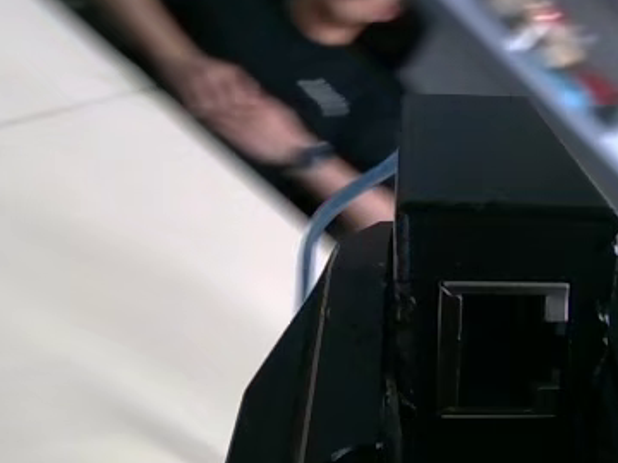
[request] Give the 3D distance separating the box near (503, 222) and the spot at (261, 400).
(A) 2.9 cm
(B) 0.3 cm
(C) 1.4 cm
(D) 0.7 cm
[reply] A
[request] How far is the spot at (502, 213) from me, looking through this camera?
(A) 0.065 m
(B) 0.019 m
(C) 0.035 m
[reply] A
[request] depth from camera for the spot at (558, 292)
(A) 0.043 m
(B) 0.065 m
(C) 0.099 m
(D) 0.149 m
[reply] B
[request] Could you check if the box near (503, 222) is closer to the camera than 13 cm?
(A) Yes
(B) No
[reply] A
